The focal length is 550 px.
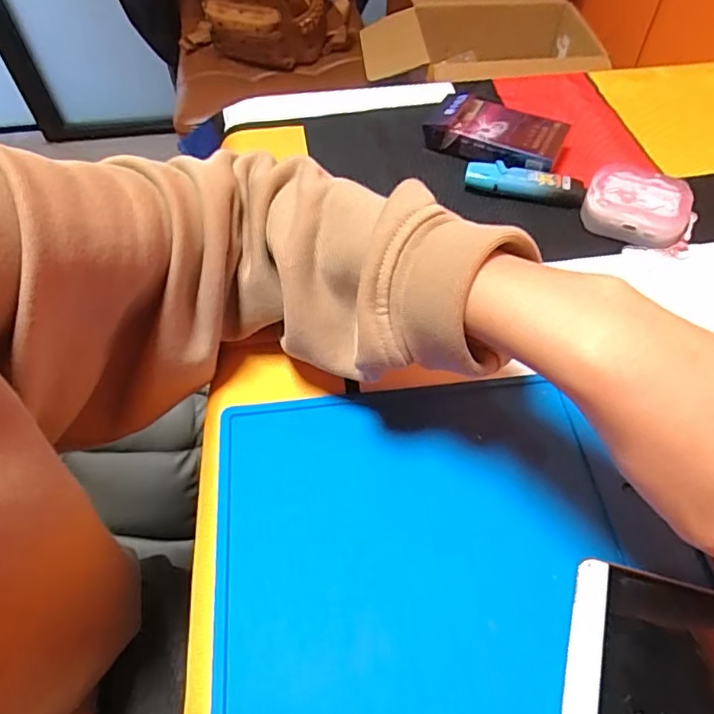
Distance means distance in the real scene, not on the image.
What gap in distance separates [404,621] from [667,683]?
0.351 feet

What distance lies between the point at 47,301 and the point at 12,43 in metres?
1.887

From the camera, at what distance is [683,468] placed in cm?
18.3

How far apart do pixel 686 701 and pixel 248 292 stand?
0.261 m

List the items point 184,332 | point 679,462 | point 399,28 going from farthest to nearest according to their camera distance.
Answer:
point 399,28, point 184,332, point 679,462

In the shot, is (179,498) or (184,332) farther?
(179,498)

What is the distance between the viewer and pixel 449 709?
22.5 cm

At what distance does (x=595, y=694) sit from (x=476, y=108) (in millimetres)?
395

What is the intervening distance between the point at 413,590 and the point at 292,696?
0.067 metres

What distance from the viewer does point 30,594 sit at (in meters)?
0.244

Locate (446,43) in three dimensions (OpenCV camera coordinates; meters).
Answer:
(0.169, -0.597, 1.052)

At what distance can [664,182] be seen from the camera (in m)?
0.372

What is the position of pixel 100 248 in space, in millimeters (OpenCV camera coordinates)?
(-105, -44, 226)

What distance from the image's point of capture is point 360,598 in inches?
9.98

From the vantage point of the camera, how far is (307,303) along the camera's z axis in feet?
0.889

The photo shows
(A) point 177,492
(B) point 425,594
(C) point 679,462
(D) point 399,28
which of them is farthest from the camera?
(D) point 399,28

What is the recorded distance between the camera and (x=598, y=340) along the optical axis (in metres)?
0.184

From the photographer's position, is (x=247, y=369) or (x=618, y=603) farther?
(x=247, y=369)

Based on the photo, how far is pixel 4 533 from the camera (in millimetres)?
215

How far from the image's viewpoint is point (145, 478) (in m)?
0.521

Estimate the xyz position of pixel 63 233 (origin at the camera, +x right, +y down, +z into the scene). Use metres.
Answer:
(-0.113, -0.048, 0.214)

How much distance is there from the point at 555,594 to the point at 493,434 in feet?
0.265

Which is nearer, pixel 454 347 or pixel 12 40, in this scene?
pixel 454 347
